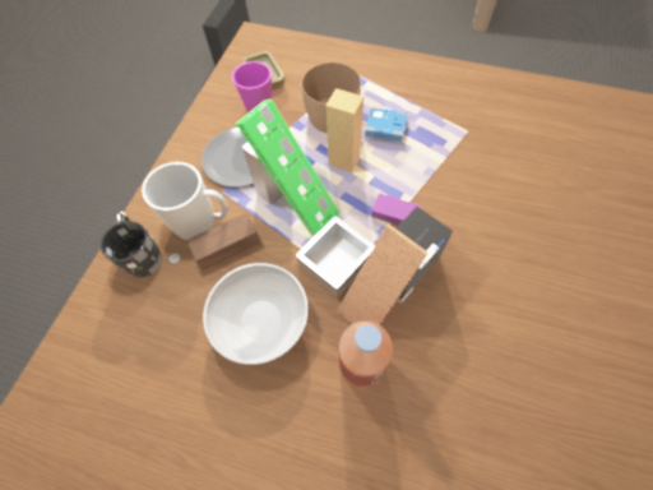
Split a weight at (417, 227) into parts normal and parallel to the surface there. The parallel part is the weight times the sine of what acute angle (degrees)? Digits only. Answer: 0
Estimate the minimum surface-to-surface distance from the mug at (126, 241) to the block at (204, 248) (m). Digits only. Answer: 0.051
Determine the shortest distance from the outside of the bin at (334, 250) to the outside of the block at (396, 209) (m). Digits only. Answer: 0.061
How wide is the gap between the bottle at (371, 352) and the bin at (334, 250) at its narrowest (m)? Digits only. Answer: 0.076
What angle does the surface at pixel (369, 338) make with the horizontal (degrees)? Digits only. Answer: 0
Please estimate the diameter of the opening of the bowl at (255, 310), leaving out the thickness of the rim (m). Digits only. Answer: 0.148
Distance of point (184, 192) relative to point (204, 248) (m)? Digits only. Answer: 0.120
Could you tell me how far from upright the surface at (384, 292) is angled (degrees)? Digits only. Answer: 38
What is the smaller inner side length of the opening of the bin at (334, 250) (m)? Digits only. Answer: 0.073
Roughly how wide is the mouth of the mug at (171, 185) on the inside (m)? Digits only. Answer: 0.084
